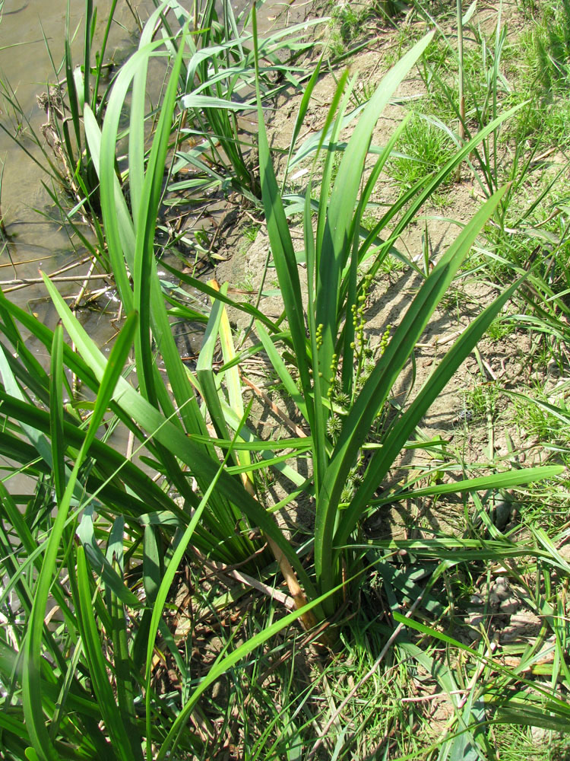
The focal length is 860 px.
Question: Ignore everything else; how wide is the long strap-shaped leaf near column 384, row 386? Use inches. Roughly is fine.
Answer: Approximately 1 inch

